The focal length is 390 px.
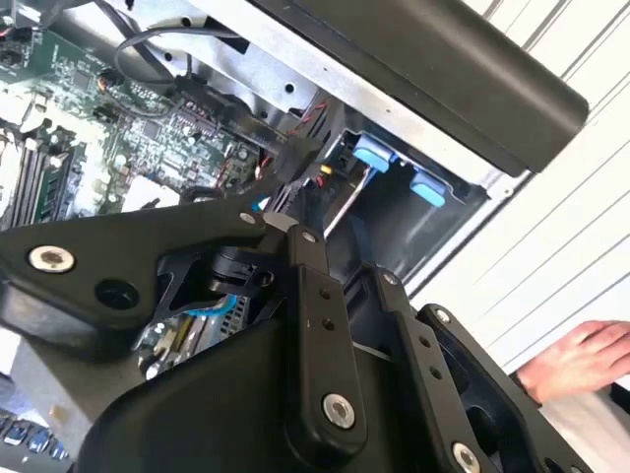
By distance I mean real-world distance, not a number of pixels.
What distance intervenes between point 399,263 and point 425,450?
156mm

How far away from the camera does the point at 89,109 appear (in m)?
0.307

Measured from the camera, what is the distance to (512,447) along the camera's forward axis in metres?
0.084

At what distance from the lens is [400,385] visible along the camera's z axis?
8.5 centimetres

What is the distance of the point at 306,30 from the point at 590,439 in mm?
901

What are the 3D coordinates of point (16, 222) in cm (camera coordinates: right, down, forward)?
(-27.7, -1.2, 35.9)

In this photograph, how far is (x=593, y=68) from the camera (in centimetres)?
28.4

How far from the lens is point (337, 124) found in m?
0.180

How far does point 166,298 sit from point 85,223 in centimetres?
2.5

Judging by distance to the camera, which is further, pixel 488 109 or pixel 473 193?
pixel 473 193

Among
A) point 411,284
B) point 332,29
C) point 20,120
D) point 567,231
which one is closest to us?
point 332,29

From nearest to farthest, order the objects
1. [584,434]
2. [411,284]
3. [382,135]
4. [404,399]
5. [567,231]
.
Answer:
[404,399]
[382,135]
[411,284]
[567,231]
[584,434]

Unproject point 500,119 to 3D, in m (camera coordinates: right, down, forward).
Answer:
(0.071, -0.044, 0.147)

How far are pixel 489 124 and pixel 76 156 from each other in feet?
1.065

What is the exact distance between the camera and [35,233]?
0.070 m

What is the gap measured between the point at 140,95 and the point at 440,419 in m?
0.310

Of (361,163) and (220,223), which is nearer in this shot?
(220,223)

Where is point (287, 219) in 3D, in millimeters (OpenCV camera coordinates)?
(-9, -5, 131)

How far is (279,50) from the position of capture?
0.140m

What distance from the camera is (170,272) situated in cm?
8.9

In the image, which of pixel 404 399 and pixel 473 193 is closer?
pixel 404 399

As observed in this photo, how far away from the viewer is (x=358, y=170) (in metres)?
0.184

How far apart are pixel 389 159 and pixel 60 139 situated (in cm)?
28.8
